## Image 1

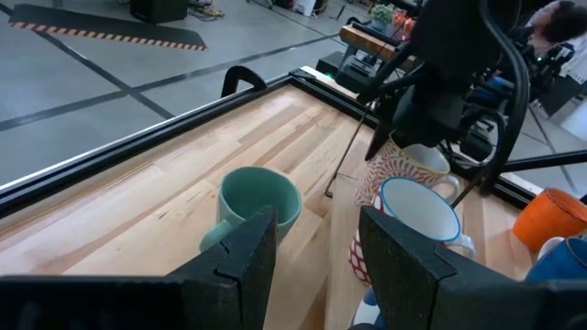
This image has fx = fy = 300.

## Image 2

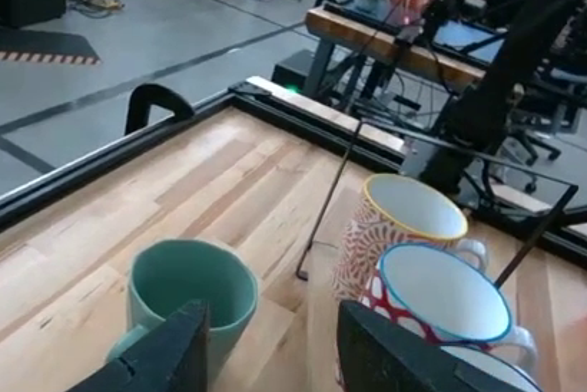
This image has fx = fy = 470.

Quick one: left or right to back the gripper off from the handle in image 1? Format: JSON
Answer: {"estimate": "left"}
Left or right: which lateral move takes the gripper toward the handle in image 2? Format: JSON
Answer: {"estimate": "right"}
